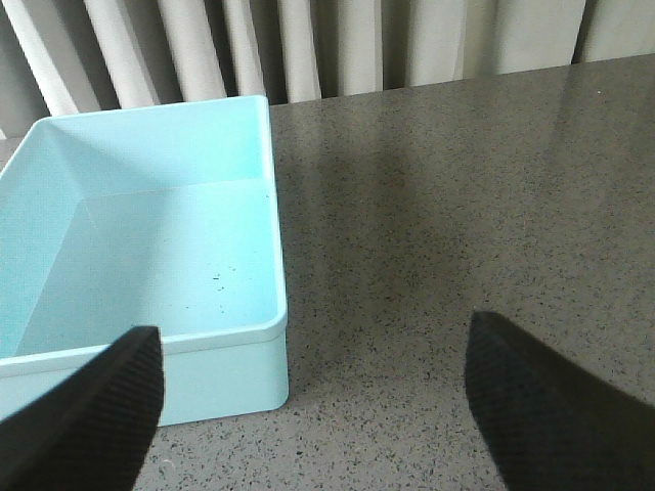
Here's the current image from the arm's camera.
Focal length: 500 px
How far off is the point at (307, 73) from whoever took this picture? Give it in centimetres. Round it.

72

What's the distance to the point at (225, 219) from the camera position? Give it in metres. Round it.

0.53

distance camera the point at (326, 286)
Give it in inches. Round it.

18

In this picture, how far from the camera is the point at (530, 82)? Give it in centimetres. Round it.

74

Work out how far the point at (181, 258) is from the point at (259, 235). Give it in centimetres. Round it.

8

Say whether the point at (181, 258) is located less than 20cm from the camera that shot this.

No.

